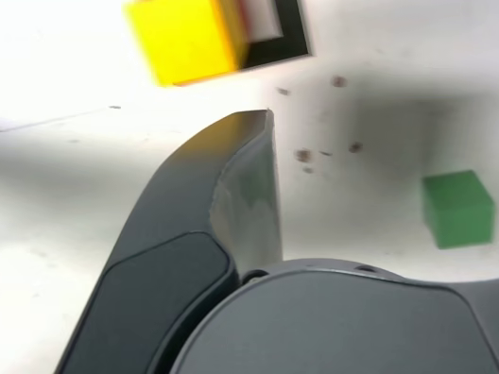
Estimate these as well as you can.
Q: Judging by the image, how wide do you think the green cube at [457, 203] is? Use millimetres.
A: 51 mm.
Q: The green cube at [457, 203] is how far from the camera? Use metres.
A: 0.263 m.
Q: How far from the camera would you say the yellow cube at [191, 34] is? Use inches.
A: 6.2 in.
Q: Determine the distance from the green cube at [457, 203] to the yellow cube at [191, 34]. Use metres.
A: 0.218 m.
